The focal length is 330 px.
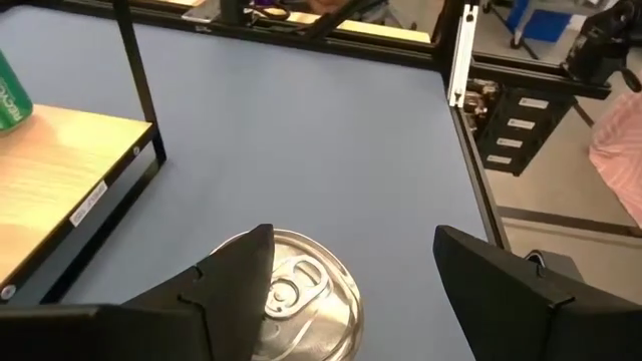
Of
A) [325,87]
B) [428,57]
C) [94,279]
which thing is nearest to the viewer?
[94,279]

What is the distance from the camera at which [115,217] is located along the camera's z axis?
0.259 metres

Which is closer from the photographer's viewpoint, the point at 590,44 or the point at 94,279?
the point at 94,279

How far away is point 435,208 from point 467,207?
0.036 m

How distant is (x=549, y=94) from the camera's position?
0.547 metres

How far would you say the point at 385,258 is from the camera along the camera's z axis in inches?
10.61

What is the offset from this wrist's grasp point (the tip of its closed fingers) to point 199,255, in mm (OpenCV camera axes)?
(-106, 36, 140)

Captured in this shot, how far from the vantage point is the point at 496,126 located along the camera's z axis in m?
0.601

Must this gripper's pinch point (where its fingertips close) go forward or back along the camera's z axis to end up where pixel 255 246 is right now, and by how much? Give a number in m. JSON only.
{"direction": "back", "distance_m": 0.022}

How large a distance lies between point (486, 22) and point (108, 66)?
4085 millimetres

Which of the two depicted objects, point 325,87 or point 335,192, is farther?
point 325,87

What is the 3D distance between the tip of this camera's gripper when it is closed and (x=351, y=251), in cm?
16.6

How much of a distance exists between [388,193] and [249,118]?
188 millimetres

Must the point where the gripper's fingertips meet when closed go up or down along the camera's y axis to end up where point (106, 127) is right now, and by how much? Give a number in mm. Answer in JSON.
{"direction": "up", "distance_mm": 66}

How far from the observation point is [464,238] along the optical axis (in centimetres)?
9.2

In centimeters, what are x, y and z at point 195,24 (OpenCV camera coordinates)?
(-22.4, -27.7, 56.1)

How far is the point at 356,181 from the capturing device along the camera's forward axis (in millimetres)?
335

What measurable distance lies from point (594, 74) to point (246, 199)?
0.599m

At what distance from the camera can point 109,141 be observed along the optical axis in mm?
262

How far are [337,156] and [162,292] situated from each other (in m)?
0.304

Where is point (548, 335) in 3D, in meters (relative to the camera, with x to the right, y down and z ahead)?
(0.041, 0.028, 0.059)

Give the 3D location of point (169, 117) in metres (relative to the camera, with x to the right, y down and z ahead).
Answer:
(-0.176, -0.075, 0.368)

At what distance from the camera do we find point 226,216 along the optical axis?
0.919 feet

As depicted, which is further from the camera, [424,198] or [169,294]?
[424,198]

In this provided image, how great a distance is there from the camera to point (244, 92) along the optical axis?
431mm

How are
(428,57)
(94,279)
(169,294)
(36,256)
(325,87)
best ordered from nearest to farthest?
1. (169,294)
2. (36,256)
3. (94,279)
4. (325,87)
5. (428,57)

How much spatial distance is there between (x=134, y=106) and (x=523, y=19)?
360.9cm
